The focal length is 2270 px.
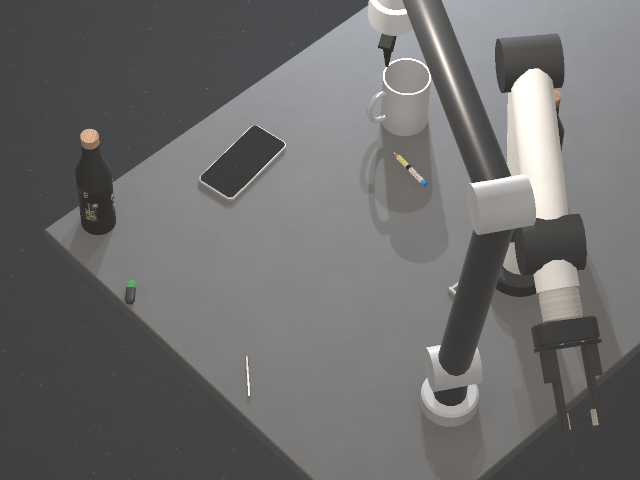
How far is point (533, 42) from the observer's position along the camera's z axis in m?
3.52

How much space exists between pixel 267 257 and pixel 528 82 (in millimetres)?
598

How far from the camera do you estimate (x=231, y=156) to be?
12.992ft

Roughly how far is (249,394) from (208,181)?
0.44 m

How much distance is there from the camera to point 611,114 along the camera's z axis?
4.04 meters

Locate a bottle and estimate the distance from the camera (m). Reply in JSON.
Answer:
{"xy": [94, 187], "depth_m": 3.758}

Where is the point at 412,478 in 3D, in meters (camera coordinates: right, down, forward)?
(0.146, 0.377, 3.587)

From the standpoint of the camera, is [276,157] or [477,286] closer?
[477,286]

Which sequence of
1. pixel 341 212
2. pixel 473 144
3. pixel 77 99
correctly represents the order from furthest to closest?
pixel 77 99 → pixel 341 212 → pixel 473 144

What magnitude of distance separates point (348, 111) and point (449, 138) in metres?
0.19

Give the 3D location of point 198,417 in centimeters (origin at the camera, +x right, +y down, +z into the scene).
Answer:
(-25.4, 37.1, 473.8)

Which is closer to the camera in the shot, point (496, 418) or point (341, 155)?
point (496, 418)

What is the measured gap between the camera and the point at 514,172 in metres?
3.63

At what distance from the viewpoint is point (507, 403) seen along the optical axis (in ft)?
12.05

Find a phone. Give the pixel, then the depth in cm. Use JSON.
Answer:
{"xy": [242, 163], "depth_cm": 395.1}

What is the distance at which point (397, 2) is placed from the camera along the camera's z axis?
348.9cm

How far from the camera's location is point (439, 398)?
3.62 m

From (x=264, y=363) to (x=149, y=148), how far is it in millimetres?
1539

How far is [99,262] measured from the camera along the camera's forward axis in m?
3.83
